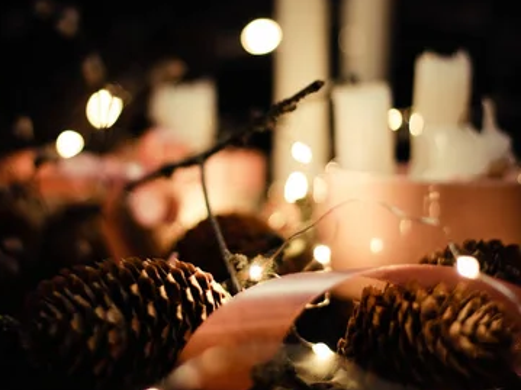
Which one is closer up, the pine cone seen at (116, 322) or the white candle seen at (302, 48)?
Comparing the pine cone seen at (116, 322) and the white candle seen at (302, 48), the smaller distance from the camera belongs to the pine cone.
